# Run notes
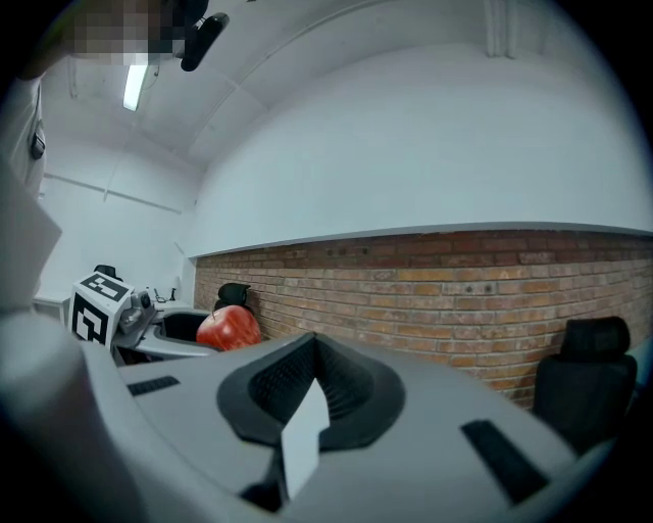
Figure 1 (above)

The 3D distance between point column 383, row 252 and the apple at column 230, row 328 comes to 0.63 m.
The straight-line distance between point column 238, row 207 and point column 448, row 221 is 1.28 m.
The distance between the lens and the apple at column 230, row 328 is 0.15 m.
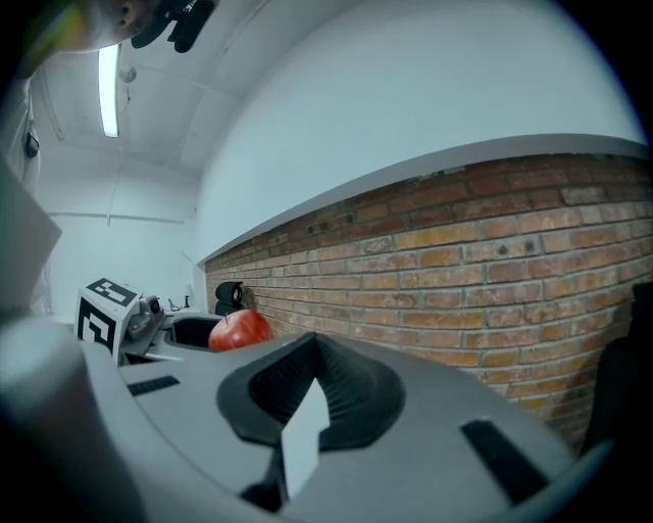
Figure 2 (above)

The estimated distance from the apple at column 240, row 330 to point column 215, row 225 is 1.27 m.
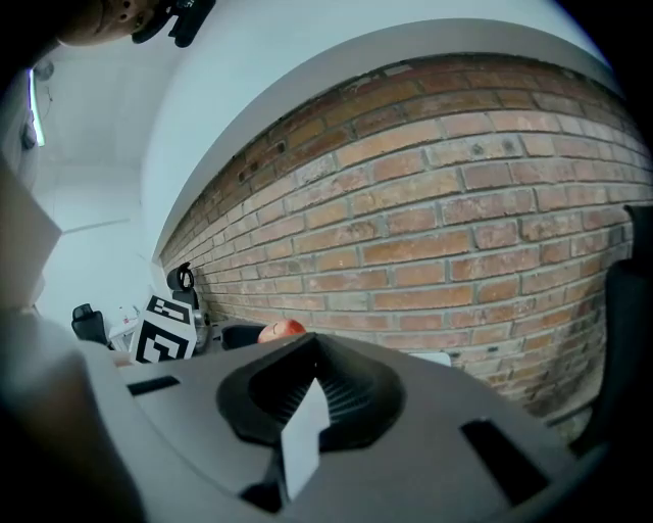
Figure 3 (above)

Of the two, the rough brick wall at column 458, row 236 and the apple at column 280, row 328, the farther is the rough brick wall.
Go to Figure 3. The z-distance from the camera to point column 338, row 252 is 0.37 m.
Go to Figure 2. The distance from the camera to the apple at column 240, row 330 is 0.14 m.
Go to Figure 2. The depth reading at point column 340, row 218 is 0.55 m.
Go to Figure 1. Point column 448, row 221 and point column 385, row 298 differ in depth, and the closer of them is point column 448, row 221.
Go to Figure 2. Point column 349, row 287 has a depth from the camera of 0.53 m.
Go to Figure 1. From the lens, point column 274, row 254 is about 0.99 m away.
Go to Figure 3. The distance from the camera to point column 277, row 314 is 0.52 m.
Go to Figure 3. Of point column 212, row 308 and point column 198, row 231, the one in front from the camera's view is point column 198, row 231.
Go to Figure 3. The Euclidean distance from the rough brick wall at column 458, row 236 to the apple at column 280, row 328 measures 0.36 m.
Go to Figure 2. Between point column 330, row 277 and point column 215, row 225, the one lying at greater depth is point column 215, row 225.
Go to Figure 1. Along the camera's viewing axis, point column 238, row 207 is 1.05 m out.
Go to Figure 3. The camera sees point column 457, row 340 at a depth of 0.28 m.
